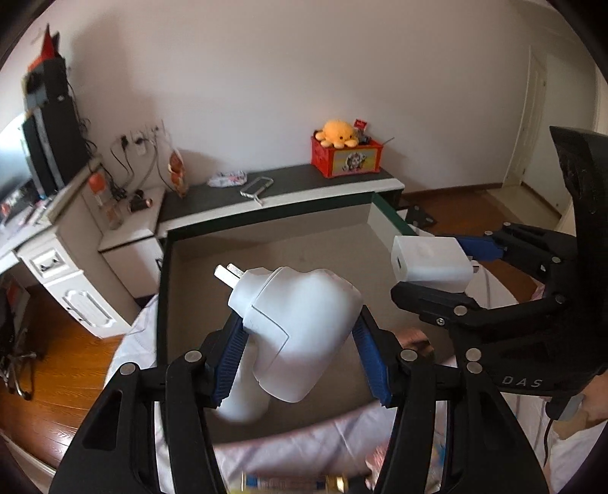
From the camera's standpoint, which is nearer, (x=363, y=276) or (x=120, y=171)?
(x=363, y=276)

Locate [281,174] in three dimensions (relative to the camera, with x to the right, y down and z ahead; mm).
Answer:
(-82, -376, 1119)

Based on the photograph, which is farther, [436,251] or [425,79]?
[425,79]

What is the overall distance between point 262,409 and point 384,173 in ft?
4.019

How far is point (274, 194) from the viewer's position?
0.976m

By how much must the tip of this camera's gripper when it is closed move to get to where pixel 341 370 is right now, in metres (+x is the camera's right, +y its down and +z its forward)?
(0.039, 0.074, 0.059)

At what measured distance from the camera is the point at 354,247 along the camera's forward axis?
0.304 metres

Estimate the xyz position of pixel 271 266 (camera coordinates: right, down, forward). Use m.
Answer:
(-0.032, 0.020, 0.278)

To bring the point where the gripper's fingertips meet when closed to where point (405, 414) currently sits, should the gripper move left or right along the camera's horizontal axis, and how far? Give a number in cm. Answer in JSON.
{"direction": "right", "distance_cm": 3.0}

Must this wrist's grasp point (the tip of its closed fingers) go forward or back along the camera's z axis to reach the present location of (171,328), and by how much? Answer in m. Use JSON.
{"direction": "forward", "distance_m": 0.053}

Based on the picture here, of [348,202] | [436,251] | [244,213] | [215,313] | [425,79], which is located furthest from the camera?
[425,79]

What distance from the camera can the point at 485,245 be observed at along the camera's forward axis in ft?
0.413

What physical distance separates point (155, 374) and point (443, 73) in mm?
1875

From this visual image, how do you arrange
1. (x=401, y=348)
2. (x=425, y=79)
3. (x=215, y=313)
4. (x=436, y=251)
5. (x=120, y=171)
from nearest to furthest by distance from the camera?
(x=401, y=348) < (x=436, y=251) < (x=215, y=313) < (x=120, y=171) < (x=425, y=79)

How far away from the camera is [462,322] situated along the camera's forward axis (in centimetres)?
8.5

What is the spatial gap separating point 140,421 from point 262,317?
0.200ft

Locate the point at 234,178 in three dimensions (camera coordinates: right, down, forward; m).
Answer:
(-0.303, -0.341, 1.058)

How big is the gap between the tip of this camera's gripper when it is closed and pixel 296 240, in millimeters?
185

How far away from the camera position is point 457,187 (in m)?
1.811

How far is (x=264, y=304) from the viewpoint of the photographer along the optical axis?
3.48 inches

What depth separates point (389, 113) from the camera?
114.9 cm

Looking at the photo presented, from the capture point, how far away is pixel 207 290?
25.0cm

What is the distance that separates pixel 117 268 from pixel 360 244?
101.6cm

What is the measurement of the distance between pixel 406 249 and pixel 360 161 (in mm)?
1065

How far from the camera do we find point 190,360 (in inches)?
2.81

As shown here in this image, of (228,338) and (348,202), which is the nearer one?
(228,338)

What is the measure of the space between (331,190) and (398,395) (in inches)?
39.52
